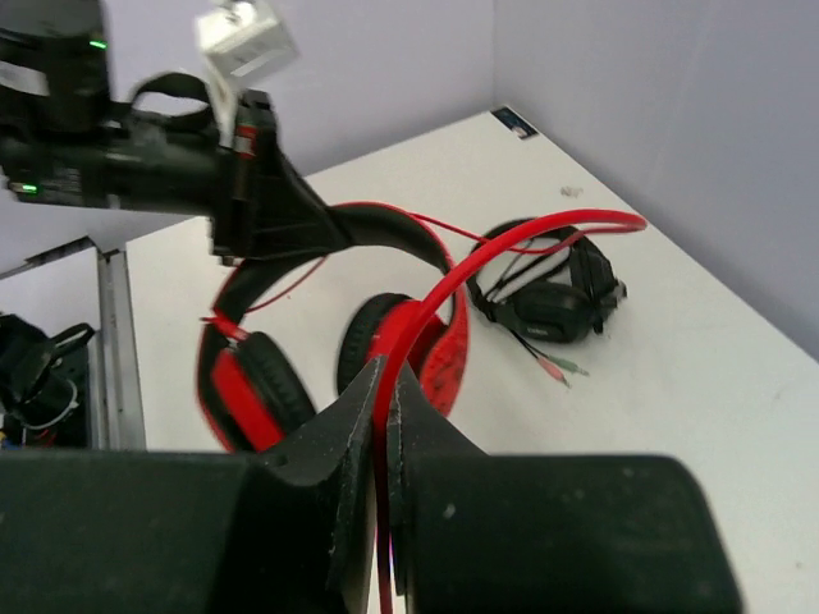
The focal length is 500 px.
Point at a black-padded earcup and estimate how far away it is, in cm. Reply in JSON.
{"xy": [371, 314], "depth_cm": 28.4}
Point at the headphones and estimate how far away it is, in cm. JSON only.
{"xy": [547, 310], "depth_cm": 53.7}
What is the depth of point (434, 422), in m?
0.09
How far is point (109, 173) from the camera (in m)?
0.28
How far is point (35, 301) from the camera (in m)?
0.73
